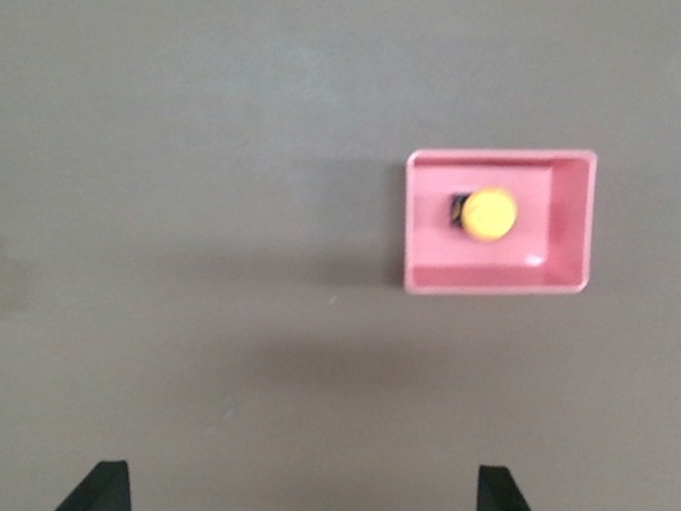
distance the spot at pixel (369,384) to the spot at pixel (600,149) (centimetres): 29.5
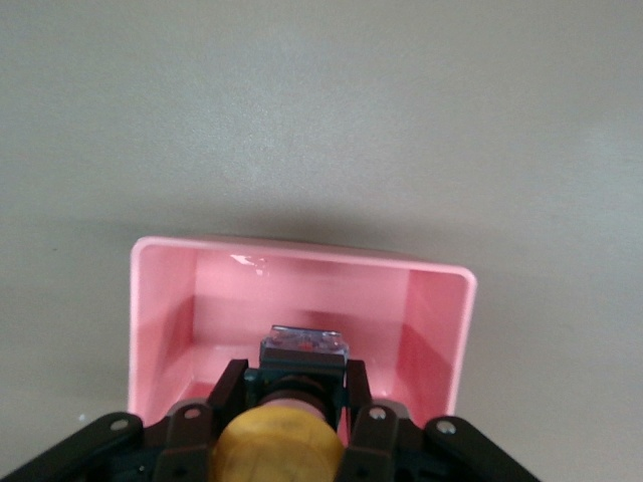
distance the spot at pixel (546,118) to the spot at pixel (587,247) (centimetres): 8.5
